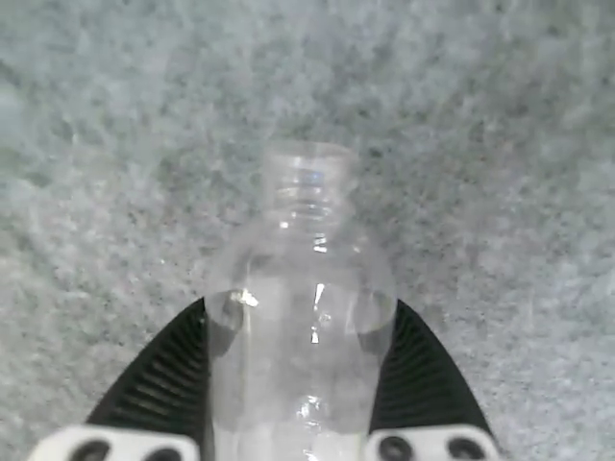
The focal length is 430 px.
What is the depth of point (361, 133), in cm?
10.7
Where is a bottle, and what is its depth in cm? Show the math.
Position in the image: (302, 300)
Endpoints: (206, 301), (395, 301)
Size in pixels = 395 - 206 = 189 px
True size ≈ 5.2 cm
Depth = focal length × true size / size in pixels = 430 × 5.2 / 189 = 11.8 cm
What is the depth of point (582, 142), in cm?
10.5
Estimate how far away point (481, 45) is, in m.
0.097
